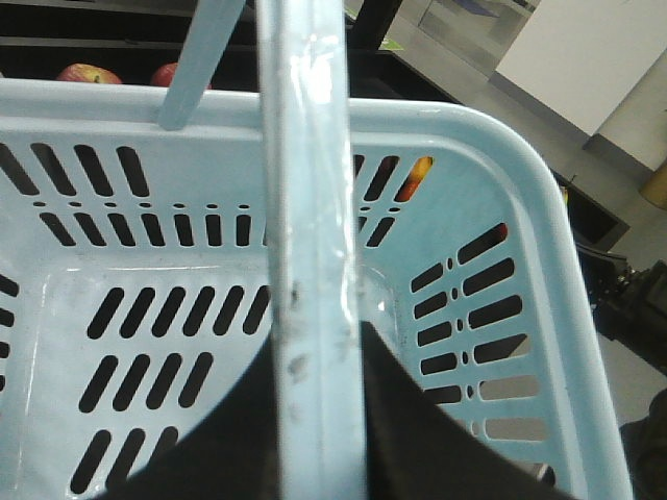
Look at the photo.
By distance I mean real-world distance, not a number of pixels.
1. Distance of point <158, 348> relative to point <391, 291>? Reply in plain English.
Between point <391, 291> and point <158, 348>, the distance is 5.8 in.
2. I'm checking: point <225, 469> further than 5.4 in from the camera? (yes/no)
No
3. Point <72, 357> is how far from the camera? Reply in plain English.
From the lens, point <72, 357> is about 11.7 in away.
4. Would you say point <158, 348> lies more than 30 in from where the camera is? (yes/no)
No
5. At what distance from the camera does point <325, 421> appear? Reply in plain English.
From the look of it, point <325, 421> is 3.1 in from the camera.
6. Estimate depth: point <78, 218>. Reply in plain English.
The distance from the camera to point <78, 218> is 11.0 in.
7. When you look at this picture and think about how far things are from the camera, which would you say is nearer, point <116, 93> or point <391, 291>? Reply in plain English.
Weighing point <116, 93> against point <391, 291> for camera distance, the nearer is point <116, 93>.
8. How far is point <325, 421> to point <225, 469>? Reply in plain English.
The direct distance between point <325, 421> and point <225, 469> works out to 0.7 in.
